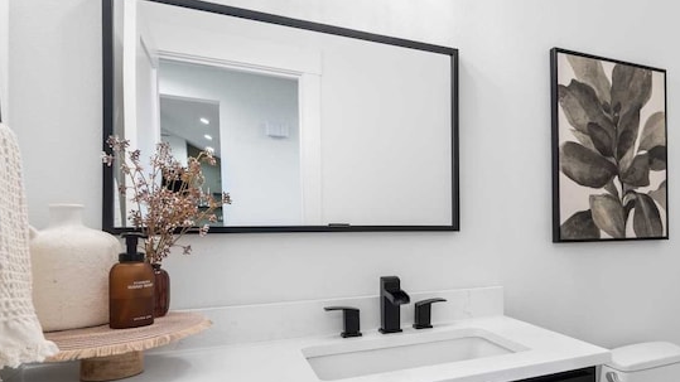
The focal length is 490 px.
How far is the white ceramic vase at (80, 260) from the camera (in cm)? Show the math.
Edge pixels: (75, 204), (75, 329)
Real span ~ 26.0 cm
Span in the image = 329 - 204 = 125 px
Depth = focal length * real span / span in the image = 490 * 26.0 / 125 = 101.9 cm
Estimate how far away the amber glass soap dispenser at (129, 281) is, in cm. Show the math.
Edge pixels: (132, 233), (131, 328)
Real span ~ 19.8 cm
Span in the image = sqrt((132 - 131)**2 + (328 - 233)**2) = 95 px
Depth = focal length * real span / span in the image = 490 * 19.8 / 95 = 102.1 cm
